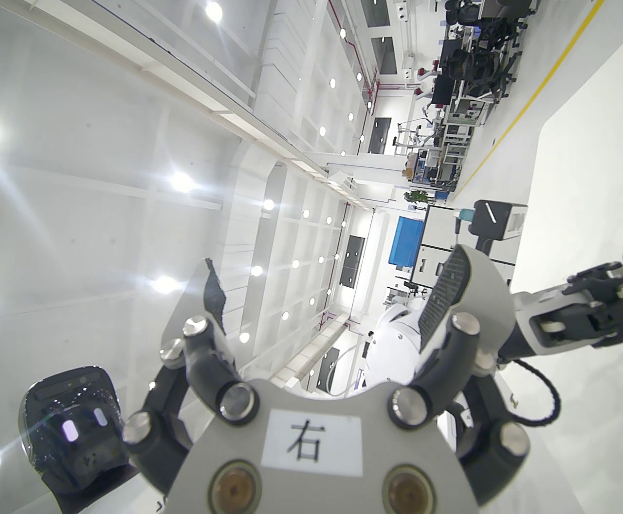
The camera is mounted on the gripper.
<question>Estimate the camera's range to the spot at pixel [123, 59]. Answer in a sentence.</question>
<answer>Measured from the camera, the spot at pixel [123, 59] is 7.0 feet away.</answer>
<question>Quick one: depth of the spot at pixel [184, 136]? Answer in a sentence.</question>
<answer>From the viewpoint of this photo, the spot at pixel [184, 136] is 10.0 feet away.</answer>
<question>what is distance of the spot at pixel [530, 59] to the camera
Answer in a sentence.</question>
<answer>The camera is separated from the spot at pixel [530, 59] by 8.2 feet.</answer>
